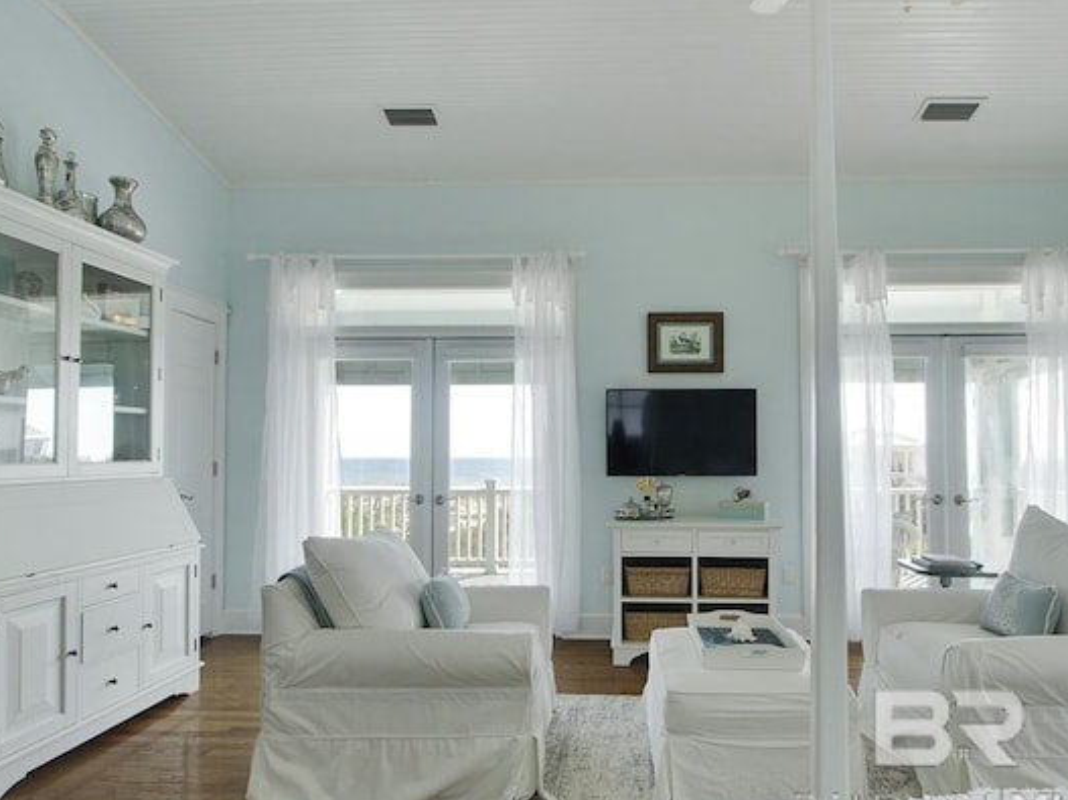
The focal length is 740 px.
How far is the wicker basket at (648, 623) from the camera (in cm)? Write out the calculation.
Edges: (622, 624), (685, 624)
True size ≈ 35.8 cm
Apparent size = 685 - 622 = 63 px
Distance = focal length × true size / apparent size = 740 × 35.8 / 63 = 420.5 cm
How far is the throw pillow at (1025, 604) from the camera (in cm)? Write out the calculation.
Edges: (983, 607), (1060, 607)
True size ≈ 27.3 cm
Apparent size = 1060 - 983 = 77 px
Distance = focal length × true size / apparent size = 740 × 27.3 / 77 = 262.4 cm
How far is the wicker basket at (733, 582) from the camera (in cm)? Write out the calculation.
Edges: (699, 581), (767, 582)
True size ≈ 38.0 cm
Apparent size = √((767 - 699)² + (582 - 581)²) = 68 px
Distance = focal length × true size / apparent size = 740 × 38.0 / 68 = 413.5 cm
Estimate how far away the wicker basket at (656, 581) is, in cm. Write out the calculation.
Edges: (624, 581), (689, 581)
True size ≈ 36.9 cm
Apparent size = 689 - 624 = 65 px
Distance = focal length × true size / apparent size = 740 × 36.9 / 65 = 420.1 cm
